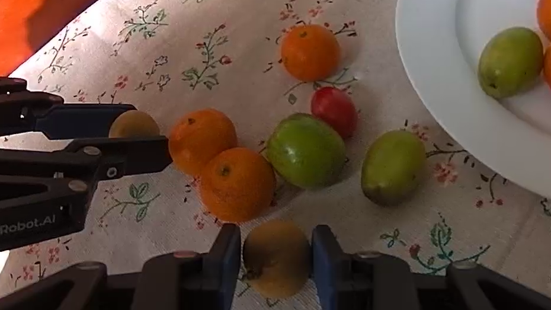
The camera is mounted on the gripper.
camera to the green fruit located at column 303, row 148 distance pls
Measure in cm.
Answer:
About 18 centimetres.
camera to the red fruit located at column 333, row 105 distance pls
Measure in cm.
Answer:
About 20 centimetres.
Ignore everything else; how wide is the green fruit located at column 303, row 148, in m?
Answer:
About 0.03 metres.
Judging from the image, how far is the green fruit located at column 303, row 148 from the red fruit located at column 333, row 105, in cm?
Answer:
About 3 centimetres.
